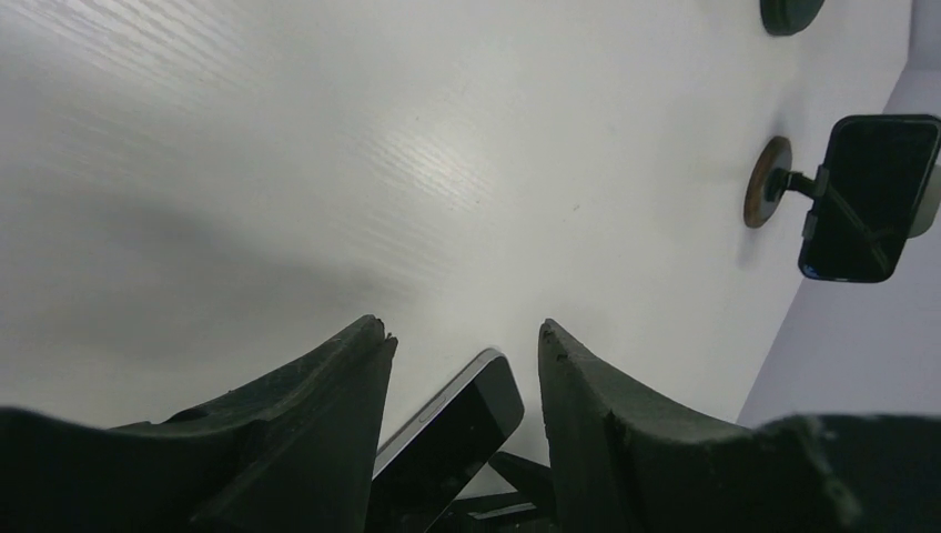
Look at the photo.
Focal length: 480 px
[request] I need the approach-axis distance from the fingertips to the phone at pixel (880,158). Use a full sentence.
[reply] The approach-axis offset between the TCP and the phone at pixel (880,158) is 0.246 m.
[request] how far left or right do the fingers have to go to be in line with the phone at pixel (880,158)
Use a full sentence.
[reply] Laterally, the phone at pixel (880,158) lies away from the gripper tips by 0.338 m to the right.
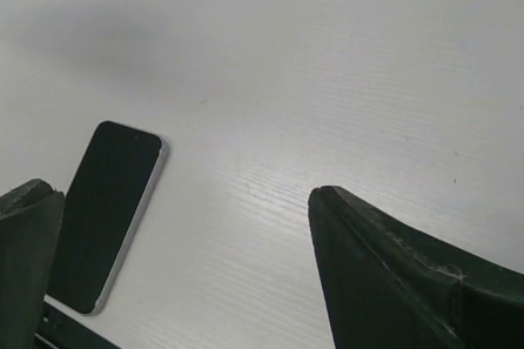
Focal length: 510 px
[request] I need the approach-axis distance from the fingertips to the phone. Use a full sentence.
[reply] The approach-axis offset between the TCP and the phone is 0.141 m.
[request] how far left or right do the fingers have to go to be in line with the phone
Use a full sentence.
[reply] Laterally, the phone lies away from the gripper tips by 0.062 m to the left.
